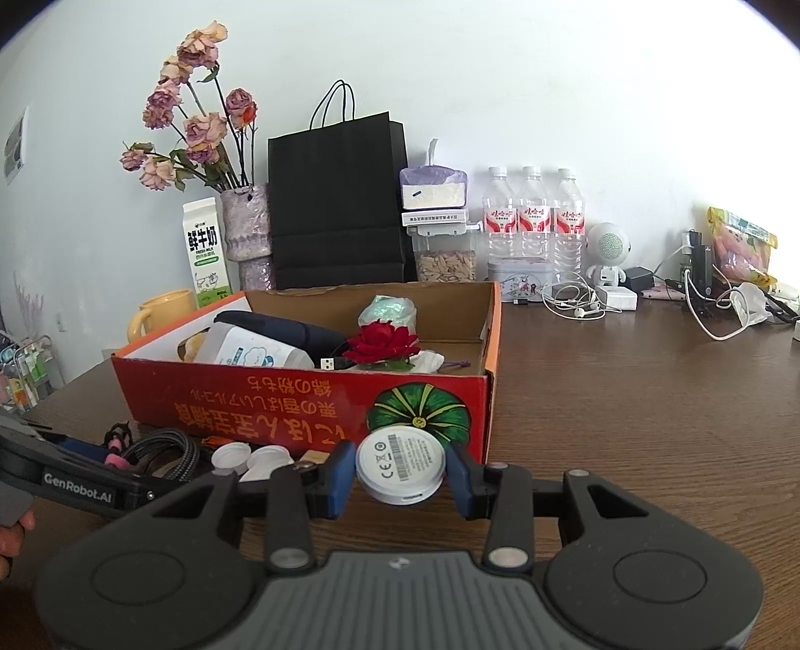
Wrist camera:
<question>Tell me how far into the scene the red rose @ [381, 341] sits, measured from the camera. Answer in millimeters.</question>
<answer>Approximately 290 mm</answer>
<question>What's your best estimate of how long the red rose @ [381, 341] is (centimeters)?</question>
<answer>Approximately 5.4 cm</answer>
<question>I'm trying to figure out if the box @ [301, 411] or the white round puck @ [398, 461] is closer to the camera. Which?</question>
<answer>The white round puck</answer>
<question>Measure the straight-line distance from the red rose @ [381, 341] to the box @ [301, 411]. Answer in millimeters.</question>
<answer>Approximately 94 mm</answer>
